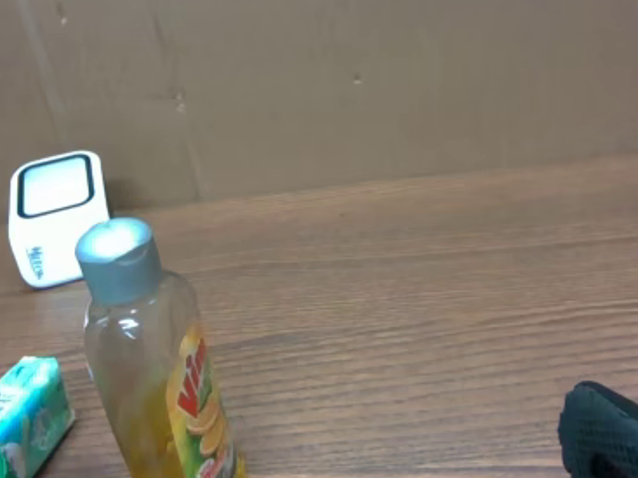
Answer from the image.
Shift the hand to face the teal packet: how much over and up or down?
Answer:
Left by 15.0 cm; down by 17.6 cm
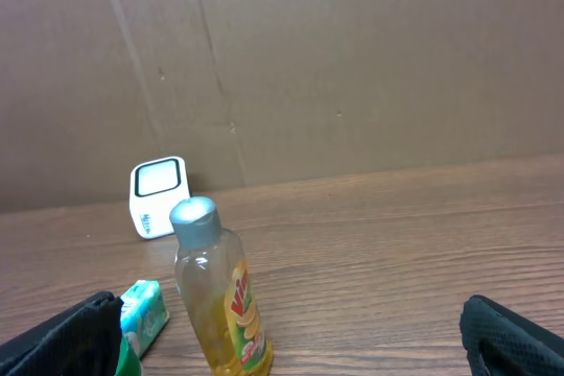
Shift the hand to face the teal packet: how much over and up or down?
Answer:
Left by 15.0 cm; down by 17.6 cm
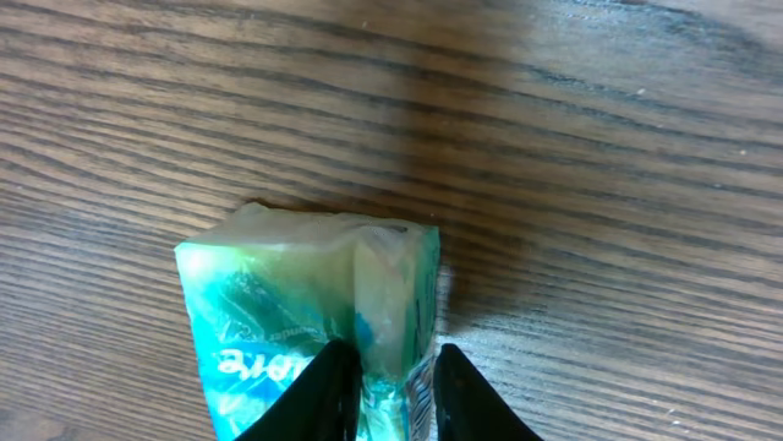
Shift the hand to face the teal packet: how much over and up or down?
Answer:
Left by 1.9 cm; up by 2.4 cm
